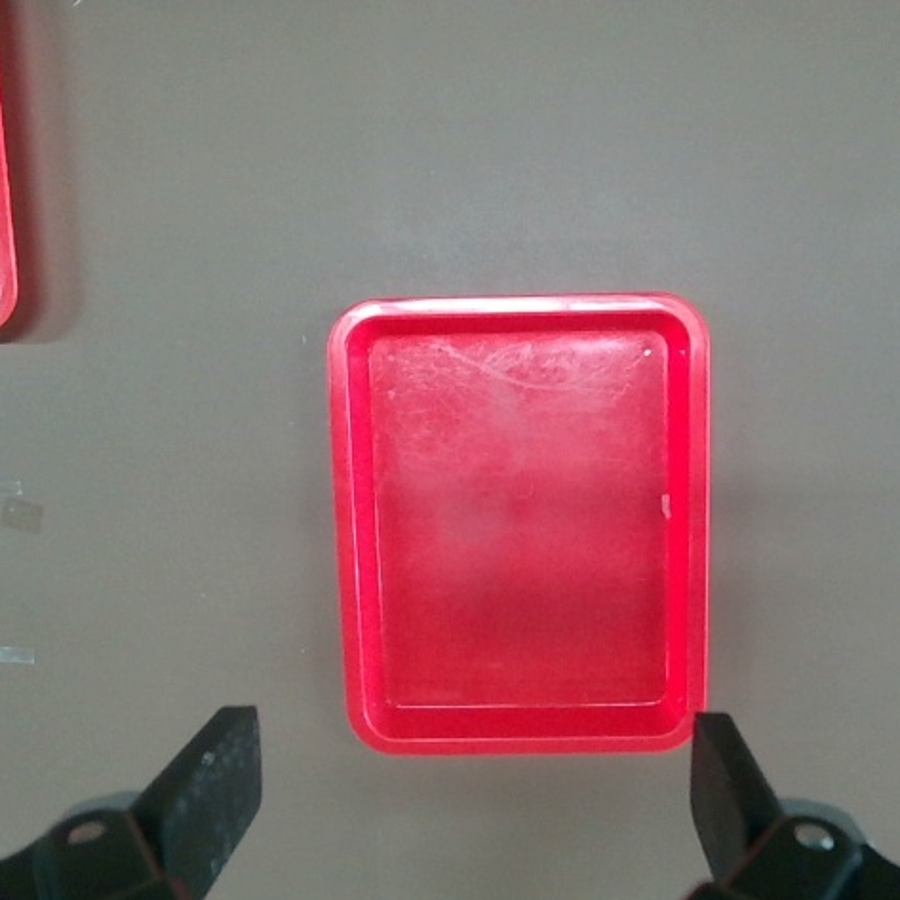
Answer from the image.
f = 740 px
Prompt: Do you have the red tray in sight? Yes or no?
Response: Yes

